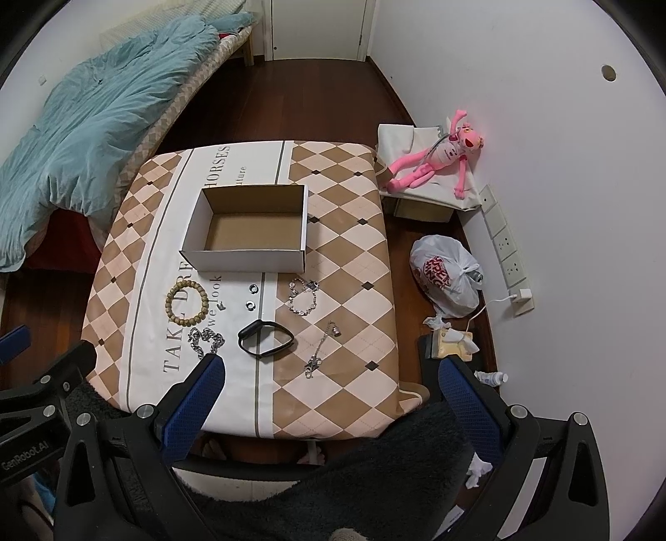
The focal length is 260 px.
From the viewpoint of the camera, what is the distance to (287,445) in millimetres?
651

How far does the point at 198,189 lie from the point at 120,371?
1.231 ft

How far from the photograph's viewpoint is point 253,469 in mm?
307

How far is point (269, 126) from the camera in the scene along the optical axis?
1207mm

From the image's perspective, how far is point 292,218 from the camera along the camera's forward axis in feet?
1.40

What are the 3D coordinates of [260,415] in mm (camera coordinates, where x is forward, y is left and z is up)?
(308, 96, -181)

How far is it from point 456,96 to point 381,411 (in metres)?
1.12

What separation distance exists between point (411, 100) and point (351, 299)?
1413mm

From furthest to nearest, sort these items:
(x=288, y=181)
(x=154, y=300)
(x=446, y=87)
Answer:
(x=446, y=87) > (x=288, y=181) > (x=154, y=300)

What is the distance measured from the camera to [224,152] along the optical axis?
1.609ft

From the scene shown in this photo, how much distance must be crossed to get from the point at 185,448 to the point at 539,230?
79.3cm

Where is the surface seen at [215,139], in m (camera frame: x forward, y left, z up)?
(1.145, 0.631, 0.787)

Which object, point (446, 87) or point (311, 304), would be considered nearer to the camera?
point (311, 304)

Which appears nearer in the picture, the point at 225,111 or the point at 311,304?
the point at 311,304

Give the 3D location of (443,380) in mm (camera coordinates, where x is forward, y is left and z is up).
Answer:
(104, -52, -45)

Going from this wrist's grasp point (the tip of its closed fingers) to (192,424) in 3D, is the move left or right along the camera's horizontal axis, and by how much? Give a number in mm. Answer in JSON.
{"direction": "left", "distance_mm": 51}

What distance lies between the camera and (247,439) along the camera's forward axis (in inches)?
25.42

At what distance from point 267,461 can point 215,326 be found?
0.55 metres

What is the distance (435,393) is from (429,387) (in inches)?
1.22

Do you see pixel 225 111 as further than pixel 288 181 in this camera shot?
Yes

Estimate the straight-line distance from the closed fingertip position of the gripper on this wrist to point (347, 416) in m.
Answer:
0.24

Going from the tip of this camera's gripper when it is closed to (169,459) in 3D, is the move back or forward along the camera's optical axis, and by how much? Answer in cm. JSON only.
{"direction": "back", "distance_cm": 7.6}

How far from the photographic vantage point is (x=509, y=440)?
0.175 feet

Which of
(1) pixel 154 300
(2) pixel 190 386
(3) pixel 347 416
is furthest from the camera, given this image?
(1) pixel 154 300

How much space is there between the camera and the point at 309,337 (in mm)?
356

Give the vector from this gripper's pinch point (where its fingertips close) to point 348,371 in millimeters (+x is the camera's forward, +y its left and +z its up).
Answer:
(212, -23, -86)

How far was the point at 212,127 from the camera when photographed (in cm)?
118.8
